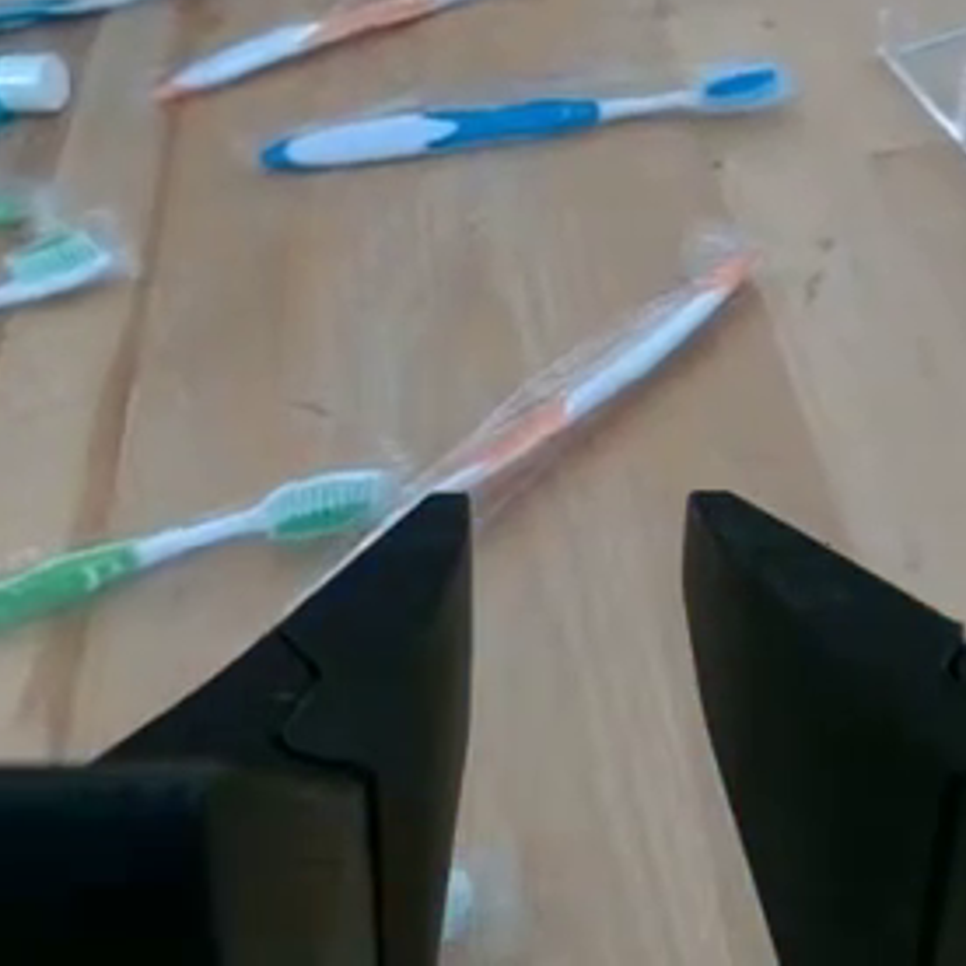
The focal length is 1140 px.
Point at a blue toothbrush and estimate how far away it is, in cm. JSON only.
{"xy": [736, 89], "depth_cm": 38.0}
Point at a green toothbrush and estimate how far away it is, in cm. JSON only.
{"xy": [327, 505], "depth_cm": 28.2}
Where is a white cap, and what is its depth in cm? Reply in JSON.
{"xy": [29, 78], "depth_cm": 44.4}
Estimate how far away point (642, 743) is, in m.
0.240
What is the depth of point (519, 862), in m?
0.226
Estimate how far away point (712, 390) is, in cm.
30.5
